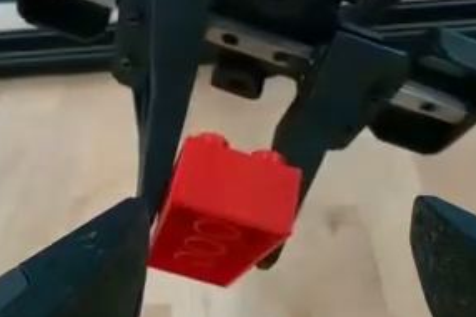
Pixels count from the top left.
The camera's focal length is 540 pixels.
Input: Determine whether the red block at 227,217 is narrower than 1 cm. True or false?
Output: False
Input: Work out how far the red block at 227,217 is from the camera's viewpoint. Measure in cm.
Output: 13.2 cm
